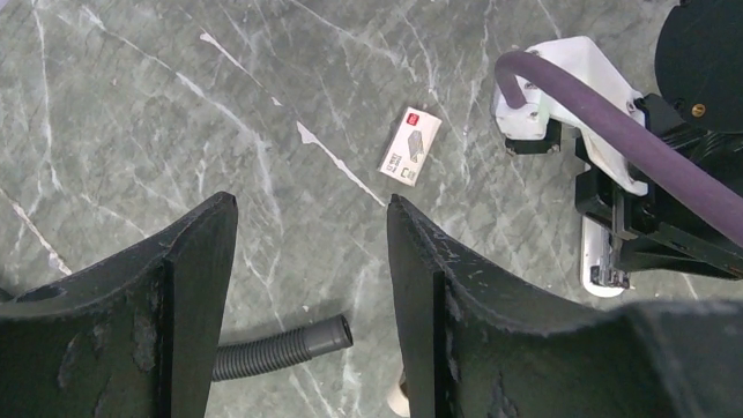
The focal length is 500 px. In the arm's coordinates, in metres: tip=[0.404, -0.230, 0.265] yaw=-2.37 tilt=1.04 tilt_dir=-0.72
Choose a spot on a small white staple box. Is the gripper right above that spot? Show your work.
Small white staple box: at (418, 128)
Spot straight below the gripper: (361, 213)
Error right in the picture ~ 0.044 m
Error up in the picture ~ 0.064 m
Picture right, in the arm's axes = (cos(yaw), sin(yaw)) = (cos(-2.37), sin(-2.37)) = (-0.717, -0.697)
Picture up, in the arm's axes = (-sin(yaw), cos(yaw)) = (0.697, -0.717)
Move = error right * picture right + error up * picture up = 0.044 * (-0.717, -0.697) + 0.064 * (0.697, -0.717) = (0.013, -0.077) m
Target = tip + move = (0.404, -0.230) + (0.013, -0.077) = (0.417, -0.307) m
Distance to move = sqrt(0.013**2 + (-0.077)**2) = 0.078 m
Lined up (within 0.02 m)? 0.078 >= 0.02, so no
